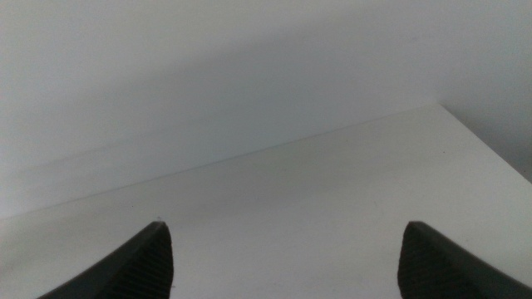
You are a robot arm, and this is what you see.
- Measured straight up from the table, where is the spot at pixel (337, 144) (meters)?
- 0.000 m
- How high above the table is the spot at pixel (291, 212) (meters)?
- 0.000 m
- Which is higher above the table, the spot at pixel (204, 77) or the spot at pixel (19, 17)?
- the spot at pixel (19, 17)
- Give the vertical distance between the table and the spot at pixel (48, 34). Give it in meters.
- 0.284 m
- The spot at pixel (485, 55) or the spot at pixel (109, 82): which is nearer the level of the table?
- the spot at pixel (485, 55)
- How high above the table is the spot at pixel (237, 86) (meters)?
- 0.124 m
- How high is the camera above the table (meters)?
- 0.273 m
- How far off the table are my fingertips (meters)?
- 0.194 m
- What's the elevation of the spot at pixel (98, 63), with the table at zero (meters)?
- 0.222 m
